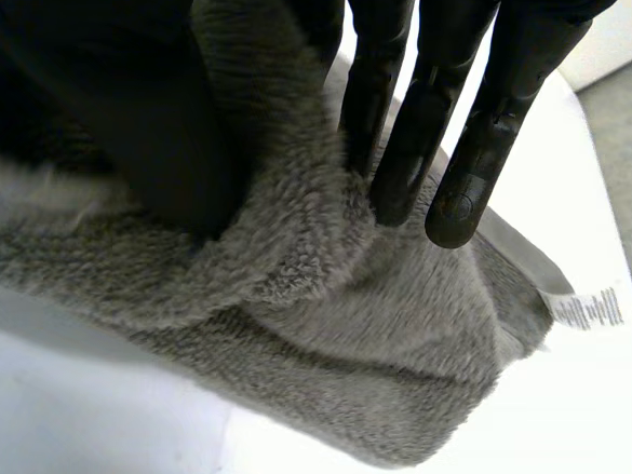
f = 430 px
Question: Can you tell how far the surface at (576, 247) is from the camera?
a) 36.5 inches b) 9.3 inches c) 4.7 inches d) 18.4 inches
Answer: d) 18.4 inches

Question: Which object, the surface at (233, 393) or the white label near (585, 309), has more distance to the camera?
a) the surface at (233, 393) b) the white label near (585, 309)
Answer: b) the white label near (585, 309)

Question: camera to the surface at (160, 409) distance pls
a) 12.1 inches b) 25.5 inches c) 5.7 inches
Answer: c) 5.7 inches

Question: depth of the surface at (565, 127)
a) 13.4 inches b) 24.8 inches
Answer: b) 24.8 inches

